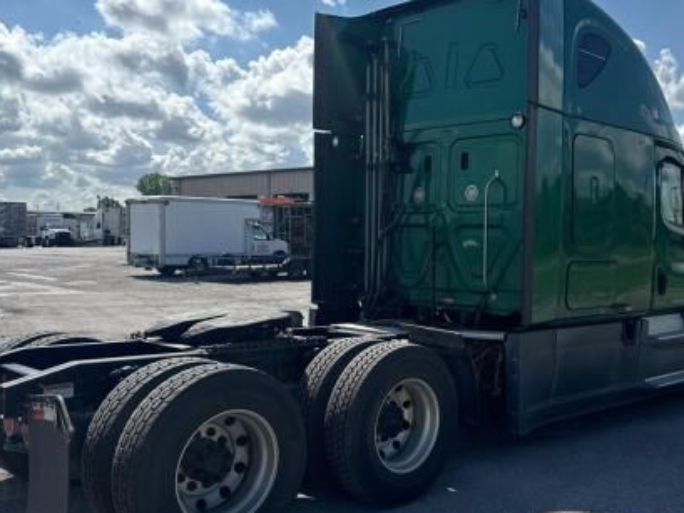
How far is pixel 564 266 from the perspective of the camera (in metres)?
6.01

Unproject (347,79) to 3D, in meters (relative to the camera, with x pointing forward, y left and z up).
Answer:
(6.91, -0.05, 1.64)

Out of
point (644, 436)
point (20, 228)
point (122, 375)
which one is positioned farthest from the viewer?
point (20, 228)

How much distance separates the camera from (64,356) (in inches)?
205

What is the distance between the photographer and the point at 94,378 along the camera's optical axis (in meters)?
4.33

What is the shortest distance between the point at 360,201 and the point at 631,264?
104 inches

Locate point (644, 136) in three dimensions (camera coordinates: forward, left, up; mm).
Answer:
(6866, -2897, 1157)

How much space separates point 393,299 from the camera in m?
6.95

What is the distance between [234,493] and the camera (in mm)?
4188

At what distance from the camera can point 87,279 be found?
87.6 feet

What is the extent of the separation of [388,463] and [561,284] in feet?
7.12

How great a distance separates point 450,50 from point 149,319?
34.9 feet

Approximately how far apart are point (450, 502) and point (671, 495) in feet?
5.06

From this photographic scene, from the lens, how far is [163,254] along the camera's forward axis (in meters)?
29.1

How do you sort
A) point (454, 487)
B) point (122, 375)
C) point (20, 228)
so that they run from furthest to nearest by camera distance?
point (20, 228) > point (454, 487) > point (122, 375)

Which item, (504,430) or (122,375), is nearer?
(122,375)

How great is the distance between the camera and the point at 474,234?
20.6 ft

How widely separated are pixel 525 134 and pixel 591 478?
8.71 ft

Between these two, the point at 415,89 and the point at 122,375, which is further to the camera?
the point at 415,89

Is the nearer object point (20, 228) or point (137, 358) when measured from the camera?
point (137, 358)

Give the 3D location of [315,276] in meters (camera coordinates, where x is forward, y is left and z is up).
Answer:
(7.11, 0.25, -0.19)

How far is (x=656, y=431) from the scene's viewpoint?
21.7ft

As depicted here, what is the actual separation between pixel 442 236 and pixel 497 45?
169 cm
